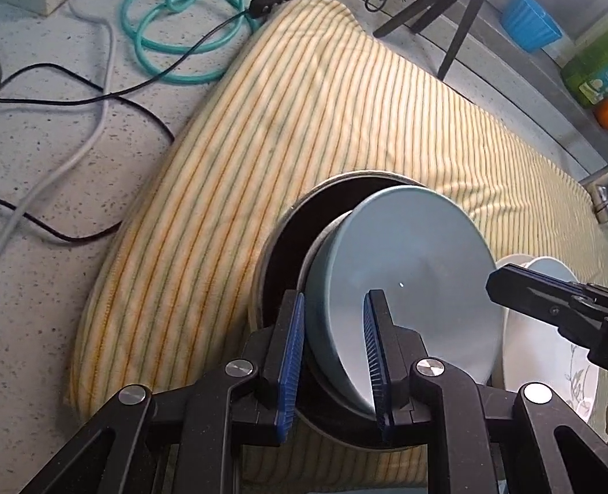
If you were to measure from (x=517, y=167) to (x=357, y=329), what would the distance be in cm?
36.6

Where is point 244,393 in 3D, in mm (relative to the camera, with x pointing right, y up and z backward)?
(-15, -36, -80)

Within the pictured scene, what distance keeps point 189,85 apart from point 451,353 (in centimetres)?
28.2

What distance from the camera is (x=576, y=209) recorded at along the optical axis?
0.425 meters

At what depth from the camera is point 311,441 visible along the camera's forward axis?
0.652ft

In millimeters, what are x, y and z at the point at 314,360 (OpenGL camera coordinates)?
(4, -45, -136)

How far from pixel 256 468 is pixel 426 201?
0.181m

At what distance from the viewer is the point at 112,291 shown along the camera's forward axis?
0.179 meters

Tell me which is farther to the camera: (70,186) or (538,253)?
(538,253)

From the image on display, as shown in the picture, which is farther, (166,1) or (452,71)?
(452,71)

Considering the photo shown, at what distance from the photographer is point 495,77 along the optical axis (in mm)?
480

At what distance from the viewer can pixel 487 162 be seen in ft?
1.147

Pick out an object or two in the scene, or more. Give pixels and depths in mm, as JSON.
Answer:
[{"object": "dark bowl", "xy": [284, 240], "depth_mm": 153}, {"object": "light blue bowl", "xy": [417, 281], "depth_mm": 169}, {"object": "white bowl", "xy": [555, 345], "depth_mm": 267}, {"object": "striped yellow cloth", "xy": [319, 113], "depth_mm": 274}]

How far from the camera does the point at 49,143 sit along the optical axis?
211mm

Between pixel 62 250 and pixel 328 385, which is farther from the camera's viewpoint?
pixel 62 250

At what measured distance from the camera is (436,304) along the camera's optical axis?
16.8 cm

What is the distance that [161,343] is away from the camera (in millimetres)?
185

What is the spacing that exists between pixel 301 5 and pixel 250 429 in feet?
1.265
